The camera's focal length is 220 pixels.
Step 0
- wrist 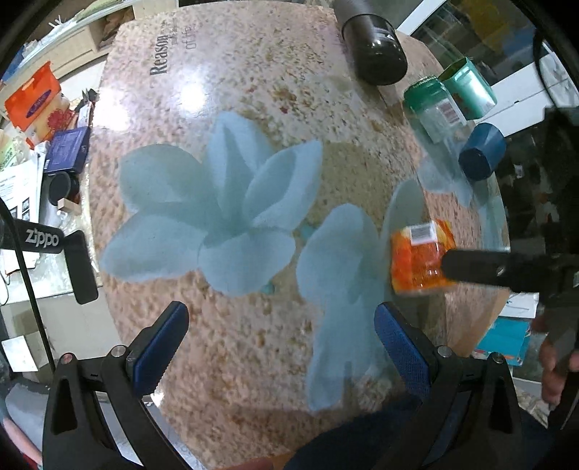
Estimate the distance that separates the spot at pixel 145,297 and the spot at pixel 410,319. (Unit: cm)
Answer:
24.7 cm
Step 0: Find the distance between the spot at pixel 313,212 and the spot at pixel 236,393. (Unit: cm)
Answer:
16.5 cm
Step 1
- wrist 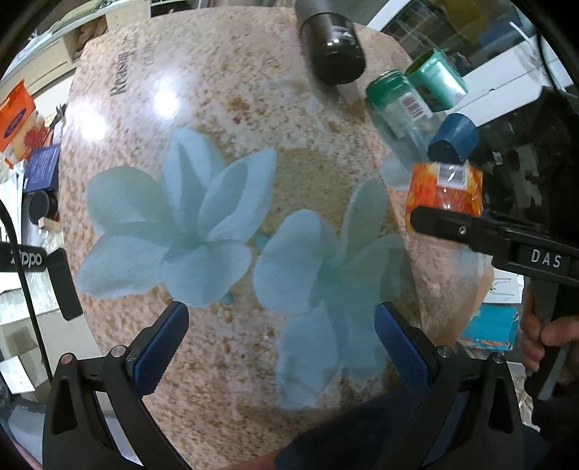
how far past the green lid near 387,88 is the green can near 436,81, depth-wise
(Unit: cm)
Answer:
3.7 cm
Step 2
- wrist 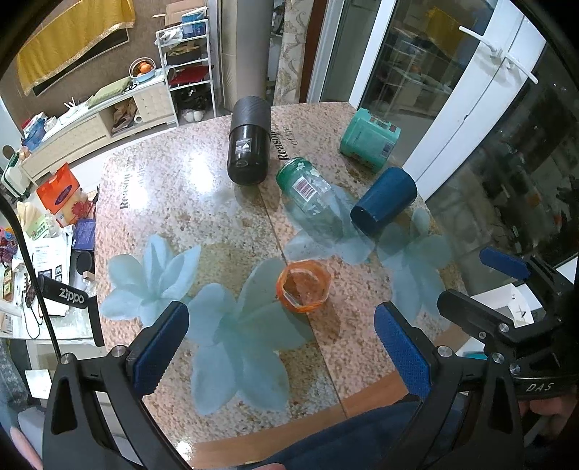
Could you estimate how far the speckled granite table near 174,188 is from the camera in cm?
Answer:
35.6 cm
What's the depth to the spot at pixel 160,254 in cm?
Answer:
30.8 cm
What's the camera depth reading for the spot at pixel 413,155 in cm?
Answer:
72.0 cm
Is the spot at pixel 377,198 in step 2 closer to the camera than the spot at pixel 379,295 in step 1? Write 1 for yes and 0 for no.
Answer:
0
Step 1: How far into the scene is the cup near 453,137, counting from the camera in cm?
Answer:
22.6 cm
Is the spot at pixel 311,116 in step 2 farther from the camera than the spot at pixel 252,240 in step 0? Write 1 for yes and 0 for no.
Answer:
1
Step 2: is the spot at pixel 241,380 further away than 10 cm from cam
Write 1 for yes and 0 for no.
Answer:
1
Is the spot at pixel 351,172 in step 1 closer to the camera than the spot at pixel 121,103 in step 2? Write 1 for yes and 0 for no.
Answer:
1
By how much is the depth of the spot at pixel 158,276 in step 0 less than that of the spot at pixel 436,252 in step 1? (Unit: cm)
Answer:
11.0 cm
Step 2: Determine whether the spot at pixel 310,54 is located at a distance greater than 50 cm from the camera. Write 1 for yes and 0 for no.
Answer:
1
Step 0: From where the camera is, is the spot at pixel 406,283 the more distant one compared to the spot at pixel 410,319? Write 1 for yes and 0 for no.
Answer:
0
